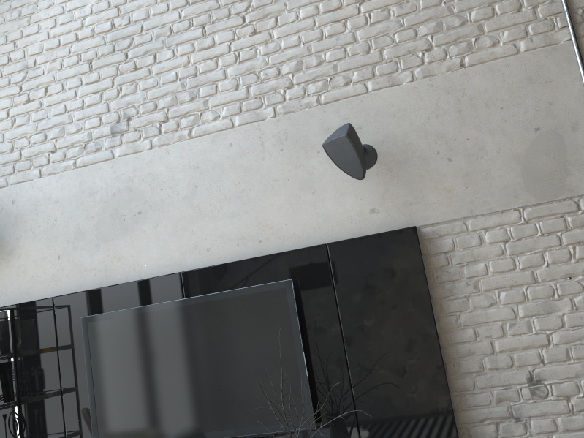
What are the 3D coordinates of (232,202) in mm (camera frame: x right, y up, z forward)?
(-344, 98, 3753)

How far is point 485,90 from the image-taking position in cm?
338

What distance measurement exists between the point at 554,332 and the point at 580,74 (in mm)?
1288

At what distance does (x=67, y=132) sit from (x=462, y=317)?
8.80 feet

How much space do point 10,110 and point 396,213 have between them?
8.83 ft

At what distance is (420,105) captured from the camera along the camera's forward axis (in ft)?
11.4

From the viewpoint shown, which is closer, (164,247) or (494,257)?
(494,257)

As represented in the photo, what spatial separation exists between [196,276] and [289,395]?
2.76ft

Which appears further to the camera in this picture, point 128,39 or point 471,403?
point 128,39

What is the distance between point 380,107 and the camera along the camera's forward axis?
3.54 meters

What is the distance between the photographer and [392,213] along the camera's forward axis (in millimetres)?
3466

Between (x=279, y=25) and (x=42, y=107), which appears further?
(x=42, y=107)

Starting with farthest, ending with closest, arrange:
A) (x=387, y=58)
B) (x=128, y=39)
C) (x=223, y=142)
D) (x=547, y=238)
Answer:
1. (x=128, y=39)
2. (x=223, y=142)
3. (x=387, y=58)
4. (x=547, y=238)

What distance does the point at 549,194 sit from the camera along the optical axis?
10.6ft

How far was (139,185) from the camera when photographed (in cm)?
395

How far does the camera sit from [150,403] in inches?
142

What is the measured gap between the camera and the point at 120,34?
13.5 feet

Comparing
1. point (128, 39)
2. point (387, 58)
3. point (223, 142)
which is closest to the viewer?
point (387, 58)

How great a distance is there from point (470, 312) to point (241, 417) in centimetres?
131

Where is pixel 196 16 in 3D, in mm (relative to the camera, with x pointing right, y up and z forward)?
(-592, 1253, 3948)

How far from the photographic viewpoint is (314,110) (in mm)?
3653

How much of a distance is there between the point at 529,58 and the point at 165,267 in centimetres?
233

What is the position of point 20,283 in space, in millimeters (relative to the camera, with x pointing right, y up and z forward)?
(-1739, -412, 4147)
